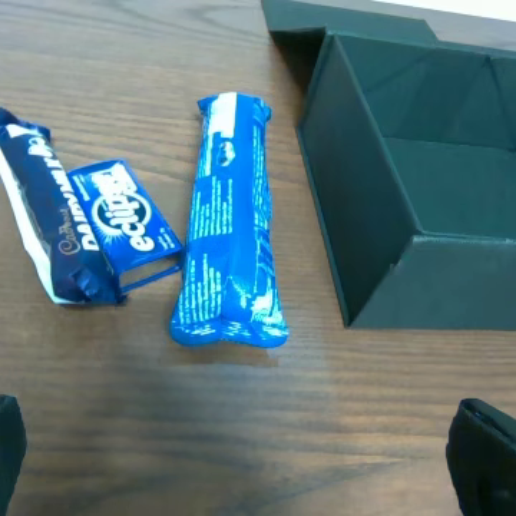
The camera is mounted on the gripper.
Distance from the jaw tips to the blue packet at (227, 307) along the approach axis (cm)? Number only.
11.7
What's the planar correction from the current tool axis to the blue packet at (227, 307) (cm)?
left: 0.2 / down: 4.6
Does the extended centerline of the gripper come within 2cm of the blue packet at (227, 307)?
no
